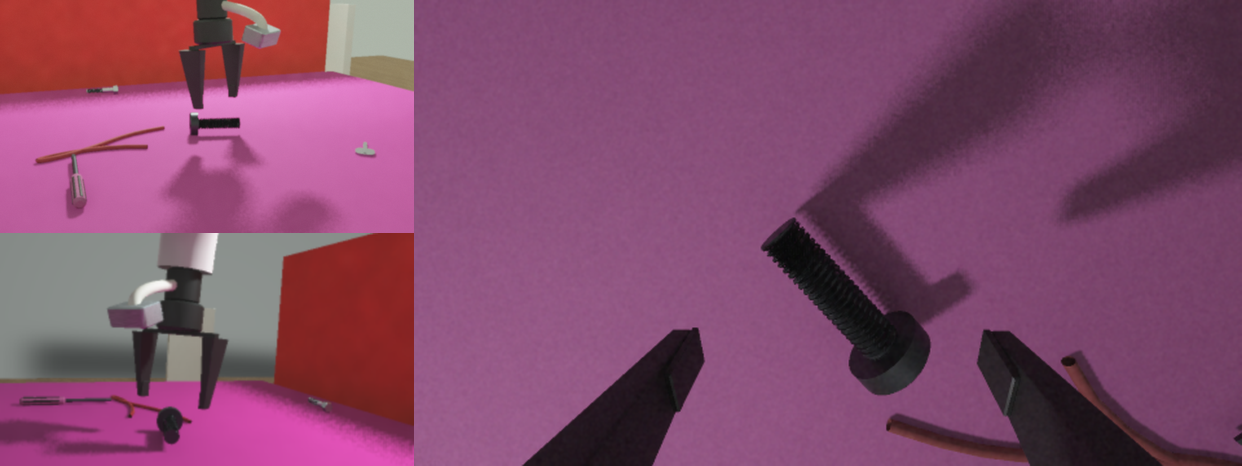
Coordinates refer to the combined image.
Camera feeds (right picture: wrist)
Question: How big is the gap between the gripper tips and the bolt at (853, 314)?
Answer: It's 27 millimeters.

